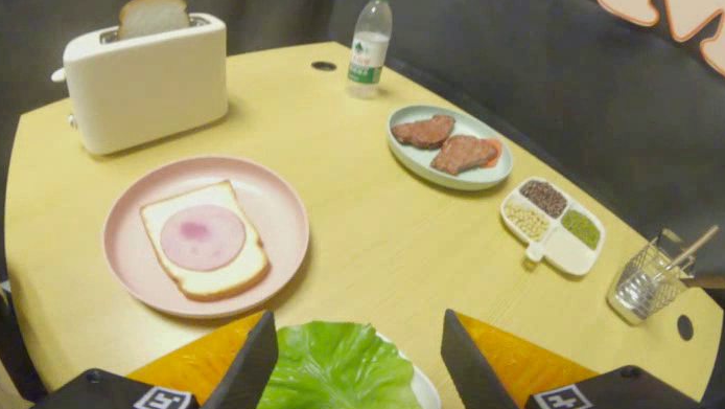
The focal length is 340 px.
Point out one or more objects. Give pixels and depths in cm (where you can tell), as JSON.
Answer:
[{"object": "white toaster", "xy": [145, 82], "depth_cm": 32.7}, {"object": "water bottle", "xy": [370, 42]}, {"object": "green lettuce leaf", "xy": [342, 391], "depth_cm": 21.5}, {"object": "pink plate", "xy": [287, 207], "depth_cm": 34.5}]

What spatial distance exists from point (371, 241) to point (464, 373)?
0.266m

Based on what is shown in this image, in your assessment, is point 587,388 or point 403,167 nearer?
point 587,388

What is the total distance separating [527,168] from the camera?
1.738 ft

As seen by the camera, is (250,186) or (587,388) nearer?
(587,388)

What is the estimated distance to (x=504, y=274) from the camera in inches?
14.42

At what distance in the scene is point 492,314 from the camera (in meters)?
0.326

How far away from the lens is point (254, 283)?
0.282 metres

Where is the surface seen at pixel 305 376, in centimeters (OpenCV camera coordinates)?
(-4.2, 14.4, 22.0)

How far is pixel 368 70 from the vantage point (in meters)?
0.548

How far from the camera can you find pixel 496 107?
682 mm

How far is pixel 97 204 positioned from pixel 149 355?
0.215 m

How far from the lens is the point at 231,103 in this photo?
0.518 meters

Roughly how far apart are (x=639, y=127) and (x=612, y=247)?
25.8 cm

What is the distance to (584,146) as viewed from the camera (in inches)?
21.92

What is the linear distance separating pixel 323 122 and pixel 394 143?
0.439 feet

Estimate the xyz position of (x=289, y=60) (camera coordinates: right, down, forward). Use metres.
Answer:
(-0.164, -0.365, 0.686)
